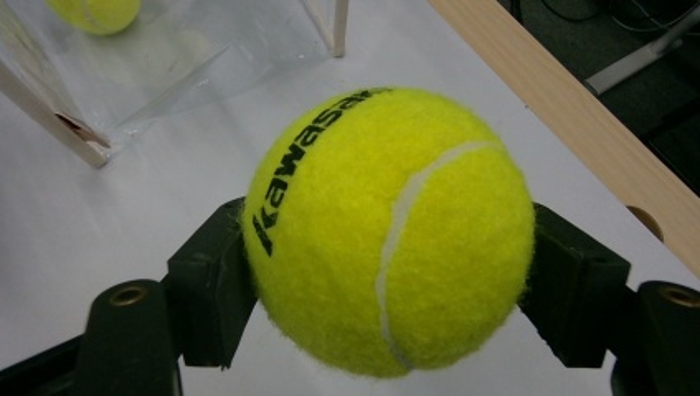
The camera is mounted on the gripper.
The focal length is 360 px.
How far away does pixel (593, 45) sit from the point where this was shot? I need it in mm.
about 1292 millimeters
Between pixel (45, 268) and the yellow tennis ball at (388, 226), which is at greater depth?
pixel (45, 268)
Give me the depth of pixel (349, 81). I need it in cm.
about 32 centimeters
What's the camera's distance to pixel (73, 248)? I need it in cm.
about 24 centimeters
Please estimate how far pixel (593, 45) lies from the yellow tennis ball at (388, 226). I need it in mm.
about 1613 millimeters
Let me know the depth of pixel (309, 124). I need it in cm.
about 8 centimeters
